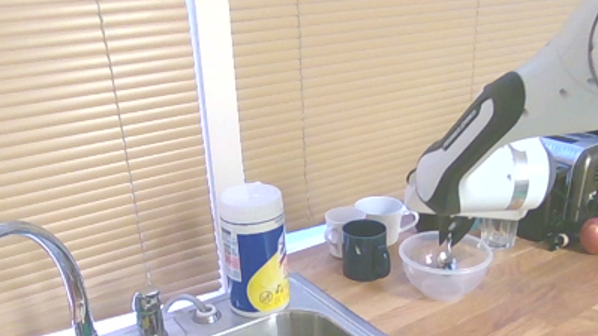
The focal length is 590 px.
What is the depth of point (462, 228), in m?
1.022
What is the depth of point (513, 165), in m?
0.762
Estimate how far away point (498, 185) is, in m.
0.761
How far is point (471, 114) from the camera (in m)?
0.680
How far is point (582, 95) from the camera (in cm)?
56.4
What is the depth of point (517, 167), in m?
0.761
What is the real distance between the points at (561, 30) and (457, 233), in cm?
49.7
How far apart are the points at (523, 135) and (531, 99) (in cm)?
4.4
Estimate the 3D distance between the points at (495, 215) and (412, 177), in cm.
15.7
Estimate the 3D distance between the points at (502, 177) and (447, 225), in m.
0.267
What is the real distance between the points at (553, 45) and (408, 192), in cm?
40.8
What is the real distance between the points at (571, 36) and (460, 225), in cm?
49.7
